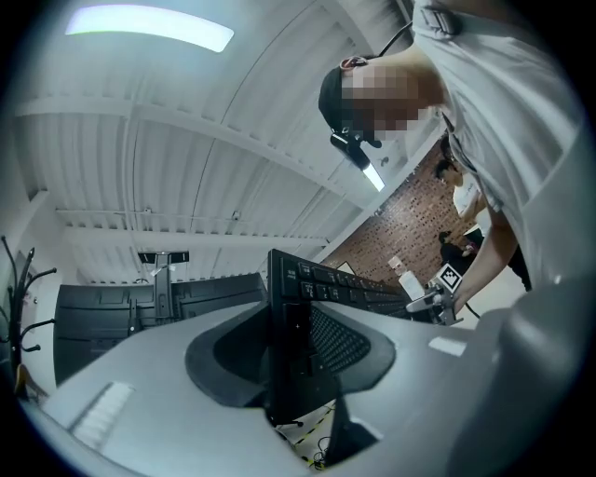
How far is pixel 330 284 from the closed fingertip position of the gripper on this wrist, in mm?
36

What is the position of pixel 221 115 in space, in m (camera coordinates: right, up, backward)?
(-0.679, 1.144, -0.963)

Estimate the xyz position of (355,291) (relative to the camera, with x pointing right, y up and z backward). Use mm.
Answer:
(70, -61, -148)

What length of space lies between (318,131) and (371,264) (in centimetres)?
308.2

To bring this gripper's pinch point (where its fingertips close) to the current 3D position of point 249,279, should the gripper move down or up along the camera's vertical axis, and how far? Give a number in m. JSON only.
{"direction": "down", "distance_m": 0.203}

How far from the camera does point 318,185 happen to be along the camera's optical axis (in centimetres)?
234.0

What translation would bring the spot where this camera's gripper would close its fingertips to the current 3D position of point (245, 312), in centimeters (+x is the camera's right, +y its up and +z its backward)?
(-4.0, 0.5, 2.8)

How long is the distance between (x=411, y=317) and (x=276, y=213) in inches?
91.20

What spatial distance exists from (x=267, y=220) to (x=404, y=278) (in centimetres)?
287.0

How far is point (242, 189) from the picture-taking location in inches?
68.38

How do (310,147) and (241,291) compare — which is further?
(310,147)

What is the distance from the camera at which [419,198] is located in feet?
8.541

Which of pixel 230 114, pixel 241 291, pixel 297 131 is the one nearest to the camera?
pixel 241 291

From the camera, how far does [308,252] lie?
14.052 feet

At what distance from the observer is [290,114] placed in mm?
1248

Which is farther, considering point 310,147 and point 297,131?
point 310,147

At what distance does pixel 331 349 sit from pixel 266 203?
7.169 ft

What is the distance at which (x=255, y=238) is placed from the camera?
2.544 metres

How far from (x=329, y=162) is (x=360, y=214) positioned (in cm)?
209.2

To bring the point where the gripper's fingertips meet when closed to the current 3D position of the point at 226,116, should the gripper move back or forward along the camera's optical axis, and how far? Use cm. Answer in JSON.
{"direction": "forward", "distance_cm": 89.9}

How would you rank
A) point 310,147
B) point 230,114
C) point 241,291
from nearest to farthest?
point 241,291
point 230,114
point 310,147

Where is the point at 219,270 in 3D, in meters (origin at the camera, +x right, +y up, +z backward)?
(-1.682, -0.739, -2.889)

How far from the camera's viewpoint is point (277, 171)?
1776 mm

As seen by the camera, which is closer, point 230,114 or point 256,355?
point 256,355

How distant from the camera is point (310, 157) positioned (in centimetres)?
182.9

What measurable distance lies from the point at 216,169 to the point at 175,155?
46.3 cm

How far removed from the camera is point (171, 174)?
1.130 metres
